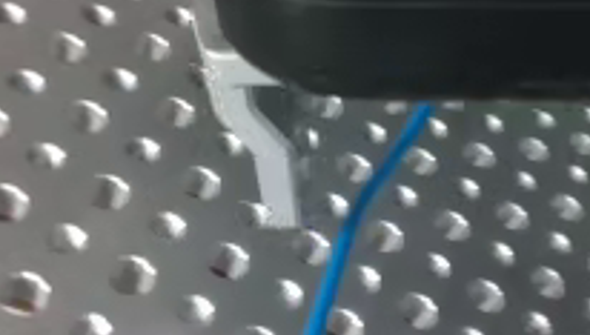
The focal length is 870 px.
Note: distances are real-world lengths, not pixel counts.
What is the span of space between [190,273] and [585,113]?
139 millimetres

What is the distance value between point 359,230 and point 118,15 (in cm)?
7.9

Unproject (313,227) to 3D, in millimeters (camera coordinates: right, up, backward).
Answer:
(4, -14, -200)

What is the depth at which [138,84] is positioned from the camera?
0.682 ft

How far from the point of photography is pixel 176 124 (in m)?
0.204

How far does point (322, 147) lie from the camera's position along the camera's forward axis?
21.5 cm

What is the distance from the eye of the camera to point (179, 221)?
0.189 metres

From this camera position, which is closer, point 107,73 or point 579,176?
point 107,73

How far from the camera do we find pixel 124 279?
177 millimetres

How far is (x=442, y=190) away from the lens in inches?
8.66

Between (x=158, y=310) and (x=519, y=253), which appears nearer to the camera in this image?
(x=158, y=310)

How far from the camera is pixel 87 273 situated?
6.91 inches

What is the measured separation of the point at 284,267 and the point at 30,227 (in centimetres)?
5.2

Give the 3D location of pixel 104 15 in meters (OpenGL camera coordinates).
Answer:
(-0.046, 0.037, -0.218)

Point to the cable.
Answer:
(336,270)

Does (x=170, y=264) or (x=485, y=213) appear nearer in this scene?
(x=170, y=264)

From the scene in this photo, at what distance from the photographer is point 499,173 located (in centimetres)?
23.1

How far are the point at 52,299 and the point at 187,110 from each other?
57 mm
